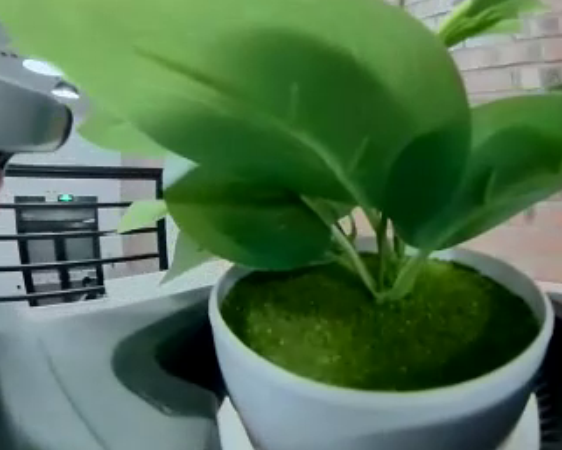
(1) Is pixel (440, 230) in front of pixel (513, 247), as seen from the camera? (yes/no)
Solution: yes
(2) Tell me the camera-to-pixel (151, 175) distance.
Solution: Somewhere near 1861 millimeters.
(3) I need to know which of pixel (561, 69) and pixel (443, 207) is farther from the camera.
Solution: Pixel (561, 69) is deeper.
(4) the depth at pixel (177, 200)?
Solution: 89 millimeters or so.
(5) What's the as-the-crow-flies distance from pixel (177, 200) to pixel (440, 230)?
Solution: Roughly 84 millimeters.
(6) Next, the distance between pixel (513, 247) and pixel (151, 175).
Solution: That's roughly 2023 millimeters.
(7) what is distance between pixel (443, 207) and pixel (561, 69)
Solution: Roughly 598 millimeters in a straight line.
